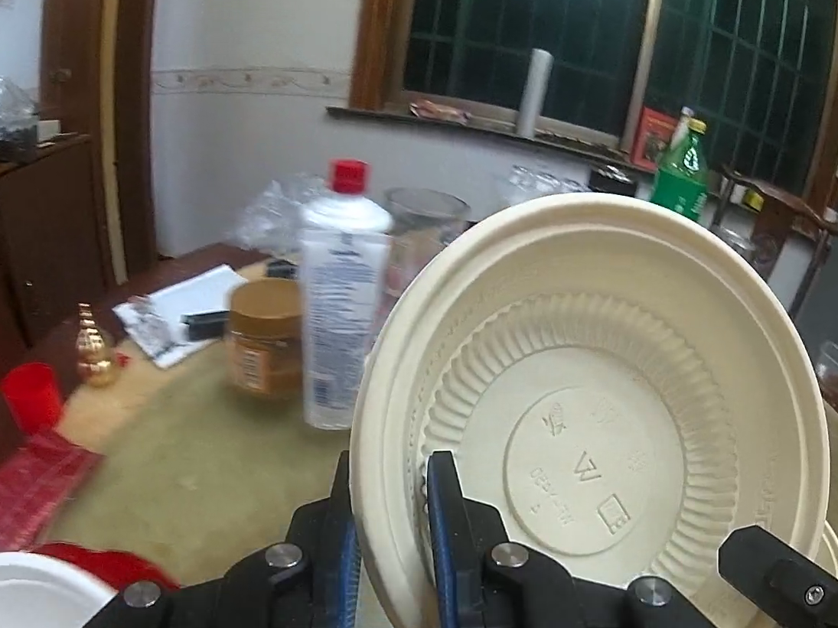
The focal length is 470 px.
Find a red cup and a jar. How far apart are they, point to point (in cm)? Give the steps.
Red cup: pixel (28, 389), depth ≈ 32.4 cm
Jar: pixel (262, 337), depth ≈ 34.7 cm
Difference in the image plane ≈ 23.0 cm
Depth difference = 34.7 - 32.4 = 2.3 cm
Total distance = sqrt(difference in the image plane^2 + depth difference^2) = sqrt(23.0^2 + 2.3^2) = 23.1 cm
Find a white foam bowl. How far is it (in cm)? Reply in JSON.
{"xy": [615, 382], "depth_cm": 15.0}
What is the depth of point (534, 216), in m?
0.122
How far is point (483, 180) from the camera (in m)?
1.494
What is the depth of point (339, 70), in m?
1.355
